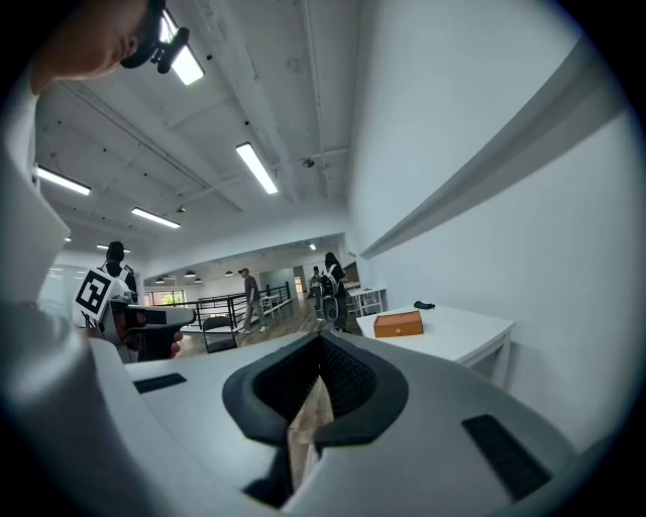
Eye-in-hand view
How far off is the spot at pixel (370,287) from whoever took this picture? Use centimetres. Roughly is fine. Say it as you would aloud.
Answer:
Two hundred ninety-six centimetres
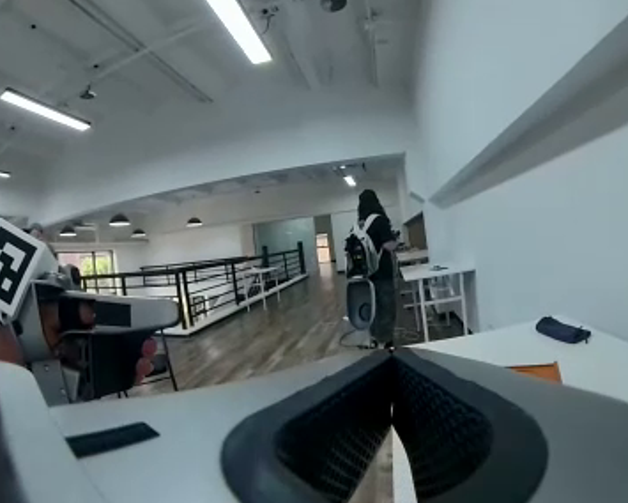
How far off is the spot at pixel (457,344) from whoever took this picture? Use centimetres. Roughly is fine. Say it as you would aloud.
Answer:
Seventy-two centimetres
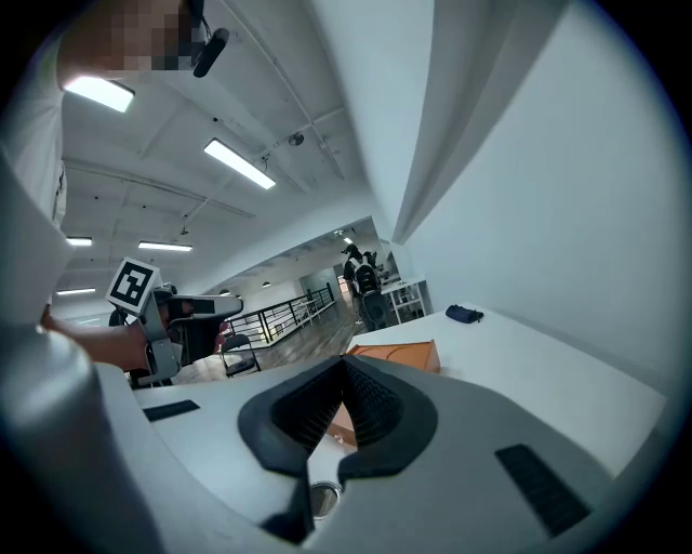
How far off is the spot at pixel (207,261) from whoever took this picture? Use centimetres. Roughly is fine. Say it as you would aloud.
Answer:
Four hundred one centimetres
